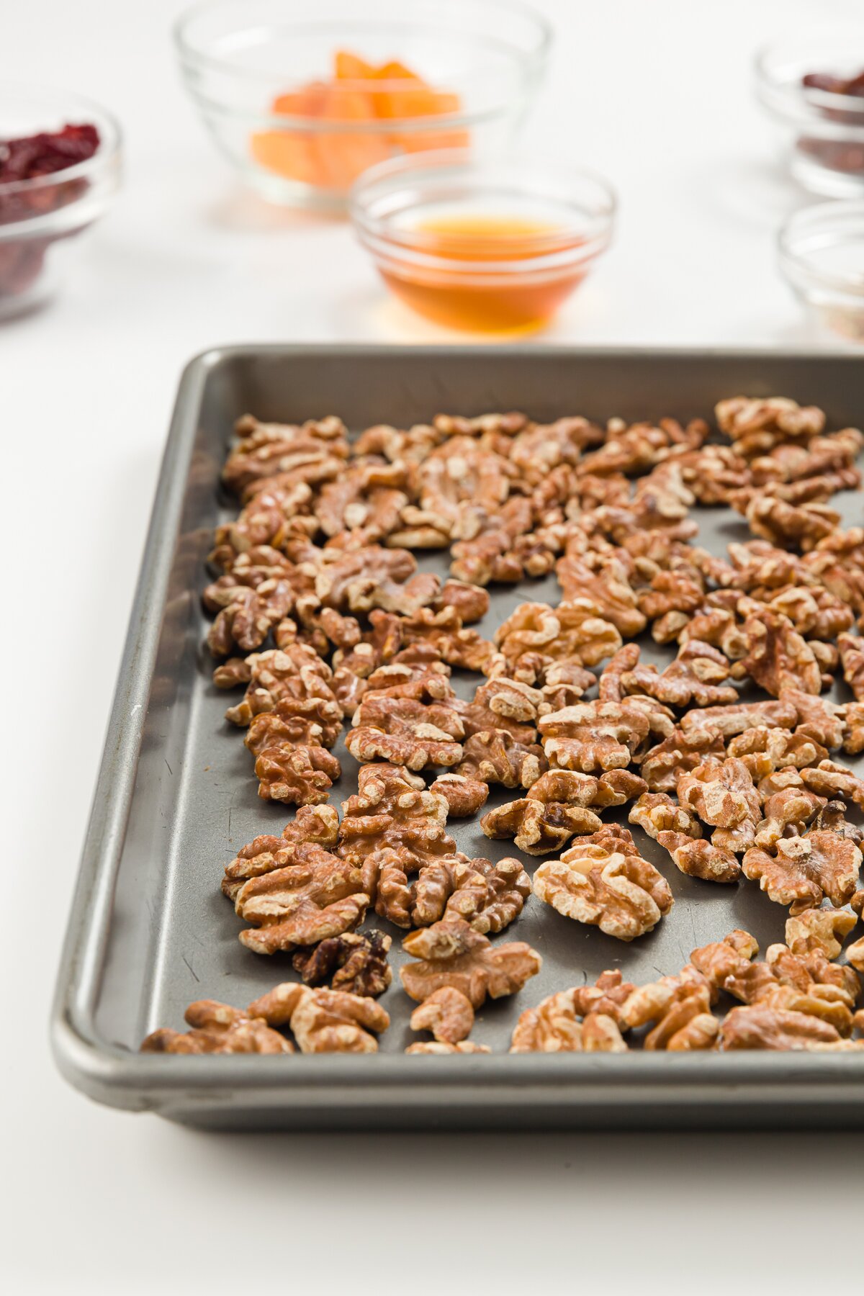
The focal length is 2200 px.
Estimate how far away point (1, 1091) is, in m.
0.486
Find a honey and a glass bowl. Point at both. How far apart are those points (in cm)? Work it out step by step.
Honey: pixel (482, 270), depth ≈ 68.3 cm
Glass bowl: pixel (482, 236), depth ≈ 71.0 cm
Gap across the image ≈ 1.5 cm
Depth gap = 71.0 - 68.3 = 2.7 cm
Straight-line distance = √(gap across the image² + depth gap²) = √(1.5² + 2.7²) = 3.1 cm
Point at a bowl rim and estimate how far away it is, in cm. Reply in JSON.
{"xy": [465, 266], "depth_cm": 68.4}
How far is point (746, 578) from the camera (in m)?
0.588
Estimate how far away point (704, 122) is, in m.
0.885
